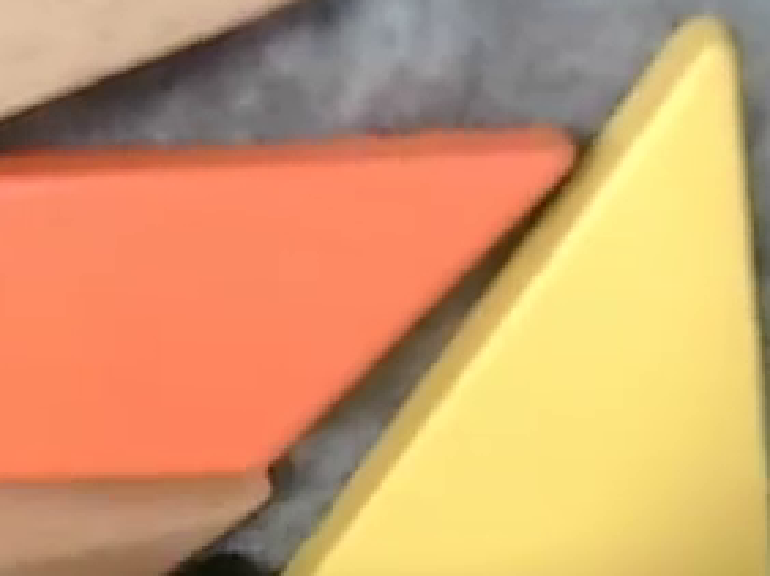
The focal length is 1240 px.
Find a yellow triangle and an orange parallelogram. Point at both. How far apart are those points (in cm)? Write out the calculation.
Yellow triangle: at (580, 492), depth ≈ 10.2 cm
Orange parallelogram: at (118, 312), depth ≈ 9.2 cm
Difference in the image plane ≈ 3.9 cm
Depth difference = 10.2 - 9.2 = 1.0 cm
Distance = √(difference in the image plane² + depth difference²) = √(3.9² + 1.0²) = 4.0 cm
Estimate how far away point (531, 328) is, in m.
0.10
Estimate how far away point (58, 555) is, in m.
0.10
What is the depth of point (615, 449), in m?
0.10
